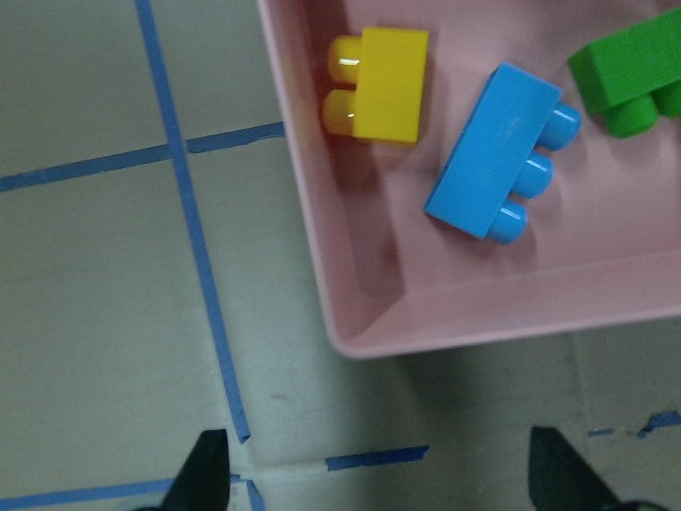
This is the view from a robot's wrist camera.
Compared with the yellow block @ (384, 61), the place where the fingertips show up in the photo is lower.
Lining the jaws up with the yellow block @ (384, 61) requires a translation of 0.010 m right and 0.156 m up.
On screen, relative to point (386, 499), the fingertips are higher.
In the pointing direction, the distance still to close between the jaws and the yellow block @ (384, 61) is 0.145 m.
